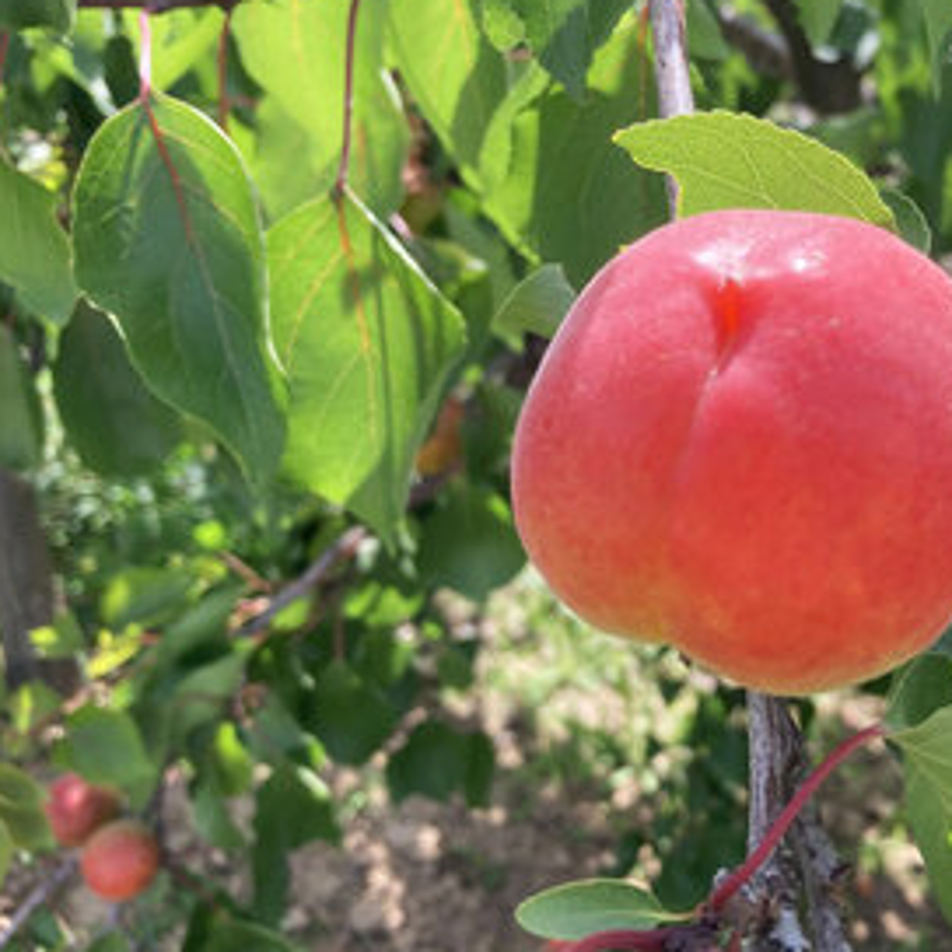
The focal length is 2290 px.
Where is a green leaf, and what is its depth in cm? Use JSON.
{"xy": [183, 271], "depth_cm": 38.8}
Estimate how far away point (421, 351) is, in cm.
42.6
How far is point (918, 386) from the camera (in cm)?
28.7
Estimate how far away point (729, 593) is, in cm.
28.3
